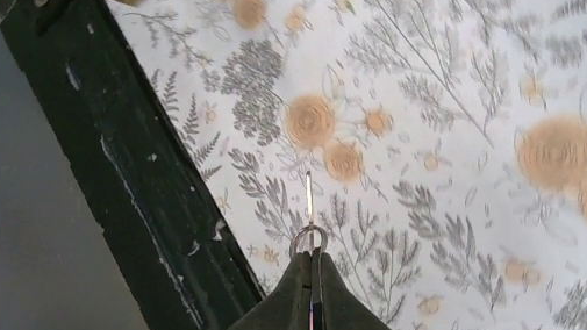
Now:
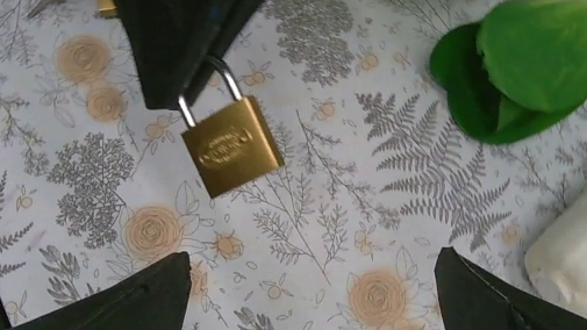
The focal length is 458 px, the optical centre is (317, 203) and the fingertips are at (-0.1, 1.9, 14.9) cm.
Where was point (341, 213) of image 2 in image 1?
[499, 61]
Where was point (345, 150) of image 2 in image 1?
out of view
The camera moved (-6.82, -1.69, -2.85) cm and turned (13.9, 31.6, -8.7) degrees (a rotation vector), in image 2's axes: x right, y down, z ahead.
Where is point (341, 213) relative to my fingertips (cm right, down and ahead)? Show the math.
Match in image 1: (499, 61)
Lens distortion: small
Without the rotation = (499, 61) rotated by (-13.9, -31.6, 8.7) degrees = (244, 191)
Shift in x = 244 - 341 = -97 px
Pixels from centre = 244 - 317 = -73 px
Depth = (focal length · move right - pixels from centre · move ahead) / shift = (458 · (-6.82) - (-73) · (-2.85)) / (-97) = (-3123.56 - 208.05) / (-97) = -3331.61 / (-97) = 34.3 cm
Right of the camera = (x - centre x) · depth / focal length = (341 - 317) · 34.3 / 458 = 1.8 cm
Down from the camera = (y - centre y) · depth / focal length = (213 - 203) · 34.3 / 458 = 0.7 cm
From the fingertips = (right, down, depth) - fingertips = (1.8, 0.7, 34.3) - (-0.1, 1.9, 14.9) = (1.9, -1.2, 19.4) cm
Is that point where the fingertips would close? no
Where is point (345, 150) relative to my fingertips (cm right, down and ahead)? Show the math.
Match in image 1: out of view, so can't triangulate
Estimated depth ≈ 36.2 cm
Right of the camera = (x - centre x) · depth / focal length = (345 - 317) · 36.2 / 458 = 2.2 cm
Down from the camera = (y - centre y) · depth / focal length = (150 - 203) · 36.2 / 458 = -4.2 cm
From the fingertips = (right, down, depth) - fingertips = (2.2, -4.2, 36.2) - (-0.1, 1.9, 14.9) = (2.3, -6.1, 21.3) cm
Is that point where the fingertips would close? no
